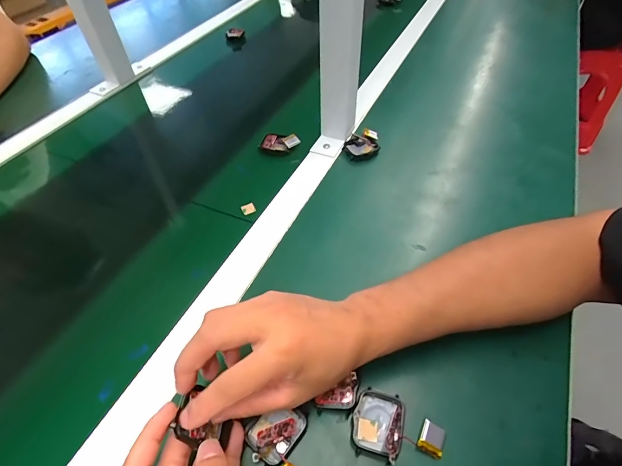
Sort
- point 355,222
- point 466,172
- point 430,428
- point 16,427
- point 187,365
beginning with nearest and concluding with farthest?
point 187,365 → point 430,428 → point 355,222 → point 466,172 → point 16,427

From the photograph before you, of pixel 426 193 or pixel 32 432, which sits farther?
pixel 32 432

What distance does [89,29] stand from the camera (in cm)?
57.9

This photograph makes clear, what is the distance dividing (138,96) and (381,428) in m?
0.695

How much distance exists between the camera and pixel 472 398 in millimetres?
298

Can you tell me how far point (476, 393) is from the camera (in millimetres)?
301

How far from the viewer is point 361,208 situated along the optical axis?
0.429 metres

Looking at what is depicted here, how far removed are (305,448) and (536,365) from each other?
0.210m

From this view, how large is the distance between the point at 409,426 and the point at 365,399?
1.51 inches

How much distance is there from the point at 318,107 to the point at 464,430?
0.408 meters

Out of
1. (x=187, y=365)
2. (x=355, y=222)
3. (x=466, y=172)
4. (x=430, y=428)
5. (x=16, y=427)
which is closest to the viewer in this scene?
(x=187, y=365)

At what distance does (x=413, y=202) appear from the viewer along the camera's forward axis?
43.8 centimetres

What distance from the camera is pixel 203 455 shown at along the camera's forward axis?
235mm

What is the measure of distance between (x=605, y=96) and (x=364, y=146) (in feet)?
4.521

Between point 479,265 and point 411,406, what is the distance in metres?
0.129

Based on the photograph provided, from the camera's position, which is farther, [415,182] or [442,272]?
[415,182]

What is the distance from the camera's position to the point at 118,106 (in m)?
0.699

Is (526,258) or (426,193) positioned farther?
(426,193)

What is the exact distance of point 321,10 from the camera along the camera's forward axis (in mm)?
408

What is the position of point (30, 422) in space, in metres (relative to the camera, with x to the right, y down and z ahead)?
(-0.515, 0.349, 0.663)

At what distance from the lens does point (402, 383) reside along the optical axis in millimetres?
303

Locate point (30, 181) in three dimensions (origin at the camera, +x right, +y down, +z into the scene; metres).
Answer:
(-0.699, -0.128, 0.898)

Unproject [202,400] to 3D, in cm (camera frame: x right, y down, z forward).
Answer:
(-6.9, 10.6, 22.9)
